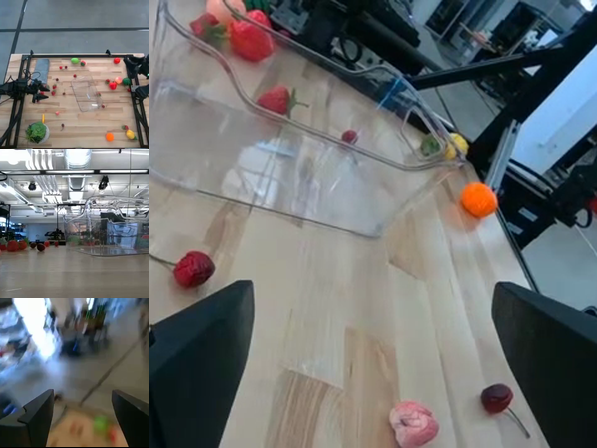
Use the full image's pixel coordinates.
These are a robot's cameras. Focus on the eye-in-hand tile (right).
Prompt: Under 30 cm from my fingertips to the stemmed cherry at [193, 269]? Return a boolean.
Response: true

